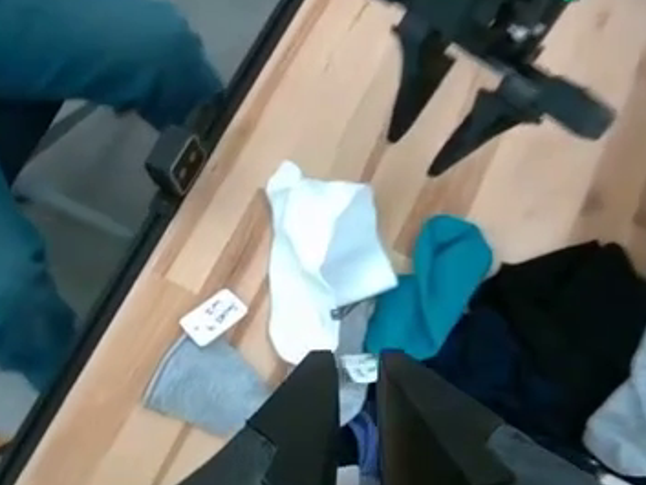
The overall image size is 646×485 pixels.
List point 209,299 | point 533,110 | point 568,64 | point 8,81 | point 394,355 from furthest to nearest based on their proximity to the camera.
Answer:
point 8,81
point 568,64
point 209,299
point 533,110
point 394,355

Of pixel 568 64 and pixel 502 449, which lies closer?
pixel 502 449

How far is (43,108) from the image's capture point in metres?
0.986

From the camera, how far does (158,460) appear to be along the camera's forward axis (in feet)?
1.492

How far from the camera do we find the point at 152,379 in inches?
18.06

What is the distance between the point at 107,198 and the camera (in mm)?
1418

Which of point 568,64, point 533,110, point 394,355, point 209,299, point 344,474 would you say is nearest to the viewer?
point 394,355

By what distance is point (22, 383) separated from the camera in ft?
4.299

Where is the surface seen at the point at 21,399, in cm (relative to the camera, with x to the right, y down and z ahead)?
(-69.0, 35.8, 129.6)

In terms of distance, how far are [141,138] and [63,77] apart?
55.9 centimetres

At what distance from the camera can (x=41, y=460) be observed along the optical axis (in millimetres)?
452

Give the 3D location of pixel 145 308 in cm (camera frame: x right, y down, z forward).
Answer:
(-15.2, 5.6, 49.6)

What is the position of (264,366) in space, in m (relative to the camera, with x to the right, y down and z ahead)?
(-0.049, 0.102, 0.481)

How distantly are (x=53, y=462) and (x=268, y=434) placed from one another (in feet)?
1.508

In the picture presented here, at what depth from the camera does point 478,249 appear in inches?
19.84

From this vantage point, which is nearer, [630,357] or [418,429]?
[418,429]

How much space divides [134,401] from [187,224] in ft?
0.521

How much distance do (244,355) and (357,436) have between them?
11.5 centimetres

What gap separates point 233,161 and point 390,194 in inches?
5.74

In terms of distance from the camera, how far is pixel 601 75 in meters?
0.582

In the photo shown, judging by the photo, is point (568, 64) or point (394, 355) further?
point (568, 64)

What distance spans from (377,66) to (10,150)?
2.191 ft

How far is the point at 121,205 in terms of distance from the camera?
1411mm
